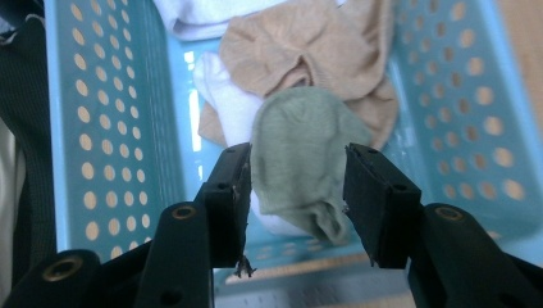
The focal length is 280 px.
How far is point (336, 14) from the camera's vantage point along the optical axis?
0.602 feet

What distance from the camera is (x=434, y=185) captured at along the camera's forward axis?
7.26 inches

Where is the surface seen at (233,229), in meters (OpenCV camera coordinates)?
(-0.010, 0.021, 0.077)

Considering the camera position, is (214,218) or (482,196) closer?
(214,218)

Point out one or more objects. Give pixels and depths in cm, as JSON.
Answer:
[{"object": "pale green sock", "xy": [300, 159], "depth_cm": 15.2}, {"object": "basket wall", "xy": [96, 128], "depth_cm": 15.2}, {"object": "beige sock", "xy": [307, 44], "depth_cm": 18.7}]

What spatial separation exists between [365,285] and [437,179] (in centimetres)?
10.5

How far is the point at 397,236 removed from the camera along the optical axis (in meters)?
0.074

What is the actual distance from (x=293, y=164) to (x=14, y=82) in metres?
0.253

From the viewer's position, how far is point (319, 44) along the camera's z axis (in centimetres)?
18.7

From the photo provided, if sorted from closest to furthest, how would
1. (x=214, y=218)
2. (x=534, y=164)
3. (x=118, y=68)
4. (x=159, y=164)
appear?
(x=214, y=218), (x=534, y=164), (x=118, y=68), (x=159, y=164)

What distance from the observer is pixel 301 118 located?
160 mm

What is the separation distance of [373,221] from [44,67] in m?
0.299

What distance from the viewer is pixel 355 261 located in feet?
0.400

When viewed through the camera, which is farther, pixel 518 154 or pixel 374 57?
pixel 374 57

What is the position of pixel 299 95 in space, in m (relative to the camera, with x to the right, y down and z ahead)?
(0.016, -0.034, 0.164)

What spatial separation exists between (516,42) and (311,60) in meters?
0.160

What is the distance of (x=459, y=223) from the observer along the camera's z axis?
6.4 cm

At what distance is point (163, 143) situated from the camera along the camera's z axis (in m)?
0.208
